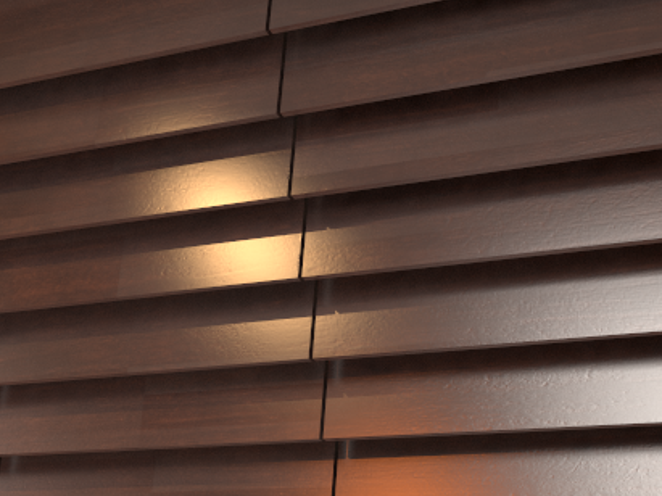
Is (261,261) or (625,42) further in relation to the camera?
(261,261)

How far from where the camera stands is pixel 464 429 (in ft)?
10.5

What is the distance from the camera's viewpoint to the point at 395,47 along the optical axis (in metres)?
3.24

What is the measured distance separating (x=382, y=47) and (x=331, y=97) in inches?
6.2

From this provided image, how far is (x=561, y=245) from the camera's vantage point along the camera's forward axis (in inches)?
122

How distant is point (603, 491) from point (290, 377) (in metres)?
0.77

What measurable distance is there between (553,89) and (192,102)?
2.75 ft

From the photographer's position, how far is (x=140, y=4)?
3.48 m

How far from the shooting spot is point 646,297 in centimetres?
307

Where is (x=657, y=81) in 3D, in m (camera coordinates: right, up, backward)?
(0.66, 0.34, -3.06)

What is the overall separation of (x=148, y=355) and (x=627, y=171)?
121cm

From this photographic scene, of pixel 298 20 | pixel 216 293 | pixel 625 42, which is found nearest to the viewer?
pixel 625 42

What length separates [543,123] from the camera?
3.12 metres

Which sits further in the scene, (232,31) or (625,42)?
(232,31)

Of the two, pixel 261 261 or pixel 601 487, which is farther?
pixel 261 261

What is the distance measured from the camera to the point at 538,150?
310 centimetres

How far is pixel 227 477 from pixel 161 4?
3.81 ft

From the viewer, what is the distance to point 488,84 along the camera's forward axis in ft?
10.6

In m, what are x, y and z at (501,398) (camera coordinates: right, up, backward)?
(0.37, -0.33, -3.20)

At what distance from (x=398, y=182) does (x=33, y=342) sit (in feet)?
3.58

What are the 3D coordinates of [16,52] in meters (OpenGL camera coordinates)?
(-0.79, 0.50, -3.58)

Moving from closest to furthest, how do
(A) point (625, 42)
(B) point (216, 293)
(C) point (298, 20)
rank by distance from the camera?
(A) point (625, 42) → (C) point (298, 20) → (B) point (216, 293)

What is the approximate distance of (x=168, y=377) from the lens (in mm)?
3560
